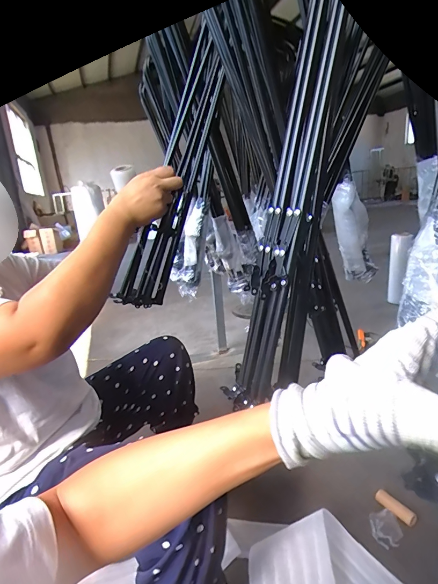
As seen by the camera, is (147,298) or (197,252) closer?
(147,298)

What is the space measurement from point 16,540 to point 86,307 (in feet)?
1.057

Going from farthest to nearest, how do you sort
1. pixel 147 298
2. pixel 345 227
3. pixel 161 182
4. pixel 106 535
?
pixel 345 227 > pixel 147 298 > pixel 161 182 > pixel 106 535

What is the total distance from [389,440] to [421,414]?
0.78 inches

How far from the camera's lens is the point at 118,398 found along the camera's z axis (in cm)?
88.3

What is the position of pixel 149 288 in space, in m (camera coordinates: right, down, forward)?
(-0.139, -0.007, 0.672)

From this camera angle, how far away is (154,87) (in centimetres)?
119.1

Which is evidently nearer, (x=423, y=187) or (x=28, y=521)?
(x=28, y=521)

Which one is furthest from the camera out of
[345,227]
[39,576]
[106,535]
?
[345,227]

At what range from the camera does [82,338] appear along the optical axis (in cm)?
187.2

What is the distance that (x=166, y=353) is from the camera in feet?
3.153

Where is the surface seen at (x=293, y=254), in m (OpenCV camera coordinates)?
(0.082, -0.042, 0.372)

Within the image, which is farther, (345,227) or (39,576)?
(345,227)

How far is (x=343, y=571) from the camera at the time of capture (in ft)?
2.592

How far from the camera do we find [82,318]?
497 mm

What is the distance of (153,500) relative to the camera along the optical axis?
0.775 feet

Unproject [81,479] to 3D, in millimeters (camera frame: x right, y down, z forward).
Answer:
(-106, 144, 259)

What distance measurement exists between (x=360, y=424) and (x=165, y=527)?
0.170 metres

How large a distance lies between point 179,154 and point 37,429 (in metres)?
0.565

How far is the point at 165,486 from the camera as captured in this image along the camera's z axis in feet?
0.771

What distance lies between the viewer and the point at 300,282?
424mm

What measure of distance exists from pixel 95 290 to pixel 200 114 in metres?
0.365

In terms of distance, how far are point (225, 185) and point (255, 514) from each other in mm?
991
